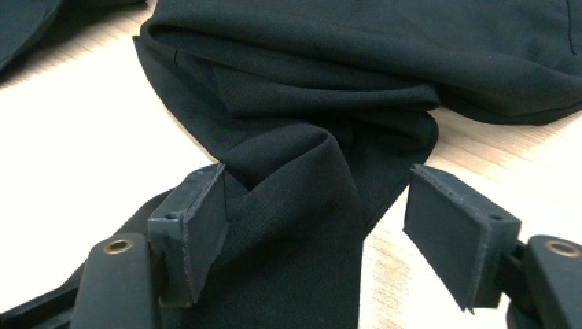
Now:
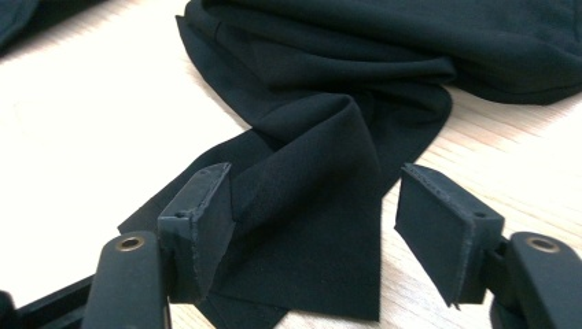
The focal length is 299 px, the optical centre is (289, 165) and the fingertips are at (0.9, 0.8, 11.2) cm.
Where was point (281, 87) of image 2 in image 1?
[250, 116]
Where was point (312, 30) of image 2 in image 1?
[279, 56]
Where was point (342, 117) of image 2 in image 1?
[319, 152]
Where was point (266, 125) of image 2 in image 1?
[236, 158]
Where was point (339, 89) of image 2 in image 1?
[313, 118]
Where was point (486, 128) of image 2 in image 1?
[476, 153]
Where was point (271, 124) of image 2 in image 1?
[240, 157]
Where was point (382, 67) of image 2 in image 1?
[359, 95]
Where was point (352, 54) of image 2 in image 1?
[325, 81]
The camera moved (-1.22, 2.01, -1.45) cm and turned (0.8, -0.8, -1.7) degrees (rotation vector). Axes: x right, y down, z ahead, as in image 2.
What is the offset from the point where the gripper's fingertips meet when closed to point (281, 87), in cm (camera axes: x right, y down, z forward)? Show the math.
Same point in image 1: (250, 116)
Lens distortion: small
Corrected for the turn = (250, 116) rotated by (-0.8, 0.8, 1.7) degrees = (256, 119)
Shift in y = 119 − 87 = 32 px
Pixels from centre = 119 − 165 = -46 px
Depth = (focal length × move down − pixels from centre × move ahead) / shift = (299 × 2.01 − (-46) × (-1.45)) / 32 = (600.99 − 66.7) / 32 = 534.29 / 32 = 16.7 cm
Right of the camera = (x − centre x) × depth / focal length = (281 − 289) × 16.7 / 299 = -0.4 cm
Down from the camera = (y − centre y) × depth / focal length = (87 − 165) × 16.7 / 299 = -4.4 cm
From the fingertips = (right, down, depth) − fingertips = (-0.4, -4.4, 16.7) − (0.9, 0.8, 11.2) = (-1.3, -5.2, 5.5) cm
Would the fingertips close on that exact spot? no
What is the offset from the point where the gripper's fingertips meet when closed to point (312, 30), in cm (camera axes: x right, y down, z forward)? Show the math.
Same point in image 1: (279, 56)
Lens distortion: small
Corrected for the turn = (279, 56) rotated by (-0.8, 0.8, 1.7) degrees = (286, 61)
Shift in y = 61 − 30 = 31 px
Pixels from centre = 61 − 165 = -104 px
Depth = (focal length × move down − pixels from centre × move ahead) / shift = (299 × 2.01 − (-104) × (-1.45)) / 31 = (600.99 − 150.8) / 31 = 450.19 / 31 = 14.5 cm
Right of the camera = (x − centre x) × depth / focal length = (312 − 289) × 14.5 / 299 = 1.1 cm
Down from the camera = (y − centre y) × depth / focal length = (30 − 165) × 14.5 / 299 = -6.5 cm
From the fingertips = (right, down, depth) − fingertips = (1.1, -6.5, 14.5) − (0.9, 0.8, 11.2) = (0.2, -7.3, 3.3) cm
Would the fingertips close on that exact spot? no
